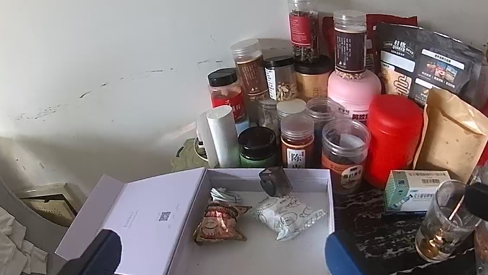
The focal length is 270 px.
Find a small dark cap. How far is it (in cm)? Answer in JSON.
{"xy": [276, 182], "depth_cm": 42.1}
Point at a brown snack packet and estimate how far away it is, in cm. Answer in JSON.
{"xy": [220, 225], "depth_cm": 41.1}
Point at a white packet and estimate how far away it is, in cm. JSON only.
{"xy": [289, 219], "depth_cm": 38.6}
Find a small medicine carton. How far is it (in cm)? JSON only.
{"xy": [416, 193], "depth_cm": 34.5}
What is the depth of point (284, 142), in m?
0.458
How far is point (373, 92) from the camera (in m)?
0.417
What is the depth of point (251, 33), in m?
0.512
